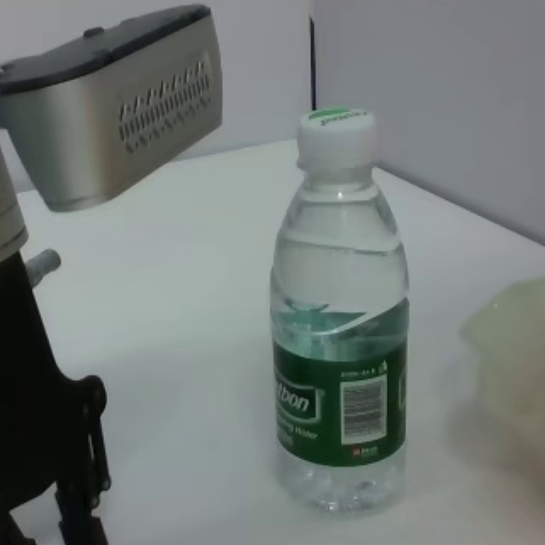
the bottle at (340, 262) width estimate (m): 0.057
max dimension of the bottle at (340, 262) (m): 0.180
